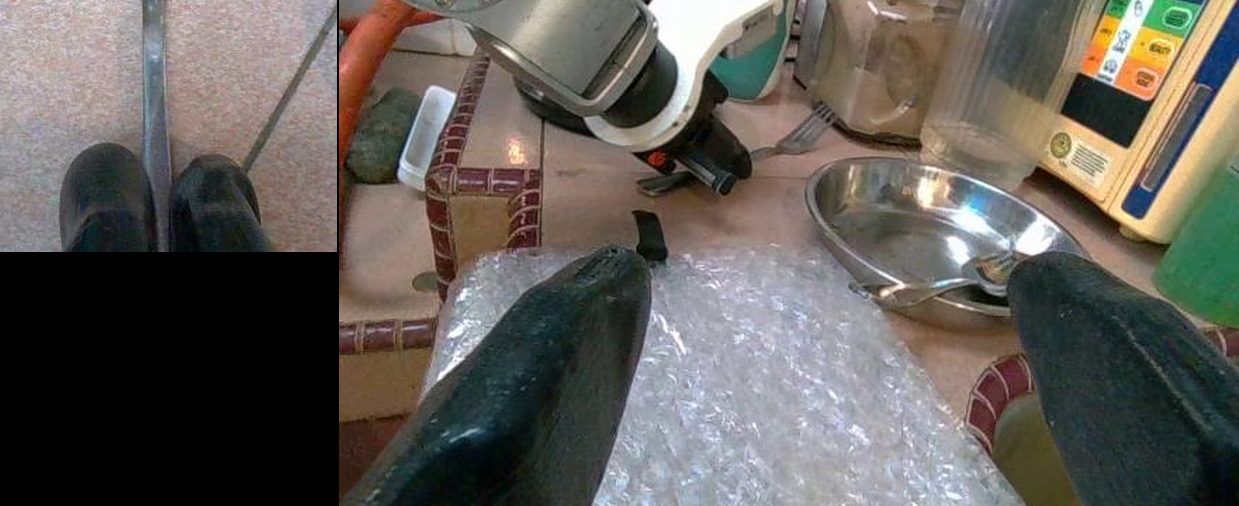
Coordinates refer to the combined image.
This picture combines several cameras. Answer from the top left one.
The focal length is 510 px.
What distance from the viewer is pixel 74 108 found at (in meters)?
0.117

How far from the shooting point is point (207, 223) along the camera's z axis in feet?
0.257

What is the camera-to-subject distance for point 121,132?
0.113 metres

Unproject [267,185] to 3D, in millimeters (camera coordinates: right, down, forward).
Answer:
(21, 12, 107)

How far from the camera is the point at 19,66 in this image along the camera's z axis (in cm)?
12.3

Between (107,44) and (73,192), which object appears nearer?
(73,192)

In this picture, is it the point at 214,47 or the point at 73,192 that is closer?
the point at 73,192

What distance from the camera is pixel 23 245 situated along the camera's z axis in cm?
10.4

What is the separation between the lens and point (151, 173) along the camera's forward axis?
4.25 inches

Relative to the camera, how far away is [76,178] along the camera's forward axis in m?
0.102

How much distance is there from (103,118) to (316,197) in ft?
0.162

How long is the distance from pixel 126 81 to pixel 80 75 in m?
0.011

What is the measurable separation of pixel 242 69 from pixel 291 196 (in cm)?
3.2

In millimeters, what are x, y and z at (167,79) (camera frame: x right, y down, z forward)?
(0, -11, 119)

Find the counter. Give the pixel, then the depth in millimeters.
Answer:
[31, 81], 121 millimeters

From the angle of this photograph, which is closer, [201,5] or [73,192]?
[73,192]

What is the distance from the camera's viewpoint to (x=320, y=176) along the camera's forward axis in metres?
0.108
